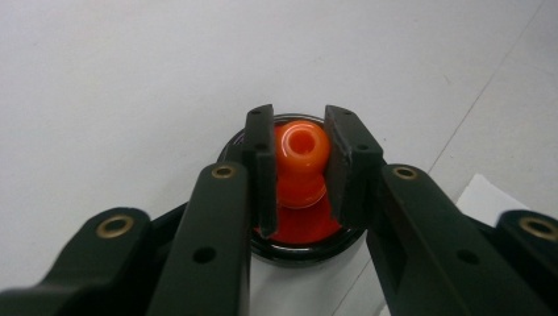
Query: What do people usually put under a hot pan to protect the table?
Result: A trivet or heatproof mat
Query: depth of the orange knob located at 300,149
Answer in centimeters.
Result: 10.2
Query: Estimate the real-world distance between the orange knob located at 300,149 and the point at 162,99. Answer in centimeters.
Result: 9.4
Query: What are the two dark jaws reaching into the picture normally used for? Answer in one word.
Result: Gripping
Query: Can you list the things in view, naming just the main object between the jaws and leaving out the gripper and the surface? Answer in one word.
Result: Knob
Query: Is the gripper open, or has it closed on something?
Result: It is closed around the shiny orange knob.
